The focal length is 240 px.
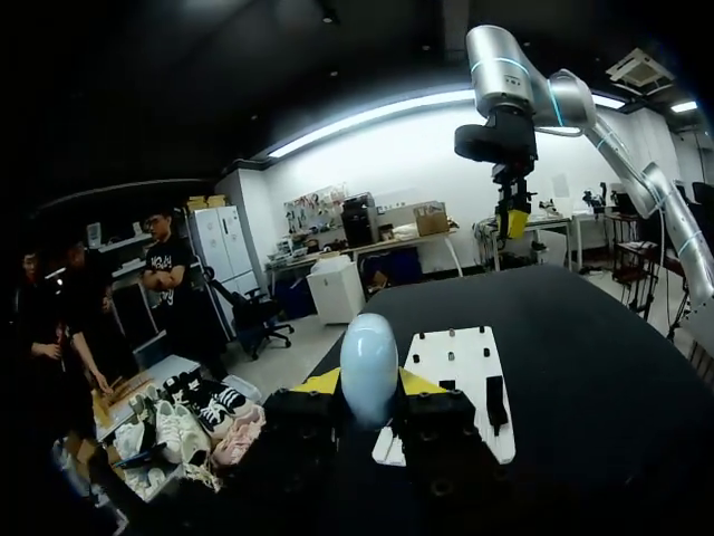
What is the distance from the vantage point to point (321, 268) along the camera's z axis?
2.45m

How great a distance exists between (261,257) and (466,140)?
3.71 meters

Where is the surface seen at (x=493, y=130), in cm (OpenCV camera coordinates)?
(15.2, -19.0, 22.3)

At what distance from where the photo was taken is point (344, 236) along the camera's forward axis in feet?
11.39

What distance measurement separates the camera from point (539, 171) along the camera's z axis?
92.13 inches

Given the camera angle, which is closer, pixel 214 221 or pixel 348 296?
pixel 348 296

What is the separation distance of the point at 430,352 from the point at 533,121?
41.3 cm

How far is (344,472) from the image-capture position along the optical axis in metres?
0.20

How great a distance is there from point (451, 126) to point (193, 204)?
3752mm

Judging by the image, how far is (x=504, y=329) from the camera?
40.5 cm

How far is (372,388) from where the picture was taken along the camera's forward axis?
0.08 metres

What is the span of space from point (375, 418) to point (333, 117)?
11.105 ft

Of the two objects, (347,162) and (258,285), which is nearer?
(347,162)

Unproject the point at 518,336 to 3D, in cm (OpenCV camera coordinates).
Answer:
(26.8, 10.3, 36.9)

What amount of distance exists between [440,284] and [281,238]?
368.0 cm

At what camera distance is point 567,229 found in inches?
72.87

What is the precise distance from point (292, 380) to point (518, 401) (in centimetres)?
182.5

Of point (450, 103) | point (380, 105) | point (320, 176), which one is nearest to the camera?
point (380, 105)

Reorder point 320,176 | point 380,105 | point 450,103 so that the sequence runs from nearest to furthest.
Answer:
point 380,105 < point 450,103 < point 320,176

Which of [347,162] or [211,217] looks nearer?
[211,217]

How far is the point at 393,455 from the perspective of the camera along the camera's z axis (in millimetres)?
210

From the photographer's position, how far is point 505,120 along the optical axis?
0.21 meters

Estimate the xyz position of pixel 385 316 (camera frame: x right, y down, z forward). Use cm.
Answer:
(3.2, 9.5, 62.6)
